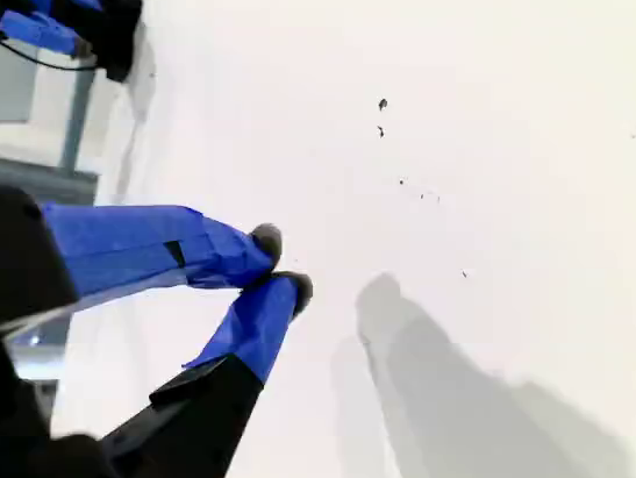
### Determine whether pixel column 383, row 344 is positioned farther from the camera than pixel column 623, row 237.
Yes

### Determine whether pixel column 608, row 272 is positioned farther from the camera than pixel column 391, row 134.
No

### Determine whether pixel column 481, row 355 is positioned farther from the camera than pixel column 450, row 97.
No

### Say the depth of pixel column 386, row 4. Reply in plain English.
18.4 cm from the camera.

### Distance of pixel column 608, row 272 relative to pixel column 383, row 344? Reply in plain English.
It's about 7.0 cm.

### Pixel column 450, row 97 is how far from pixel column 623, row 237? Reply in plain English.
Looks like 6.5 cm.

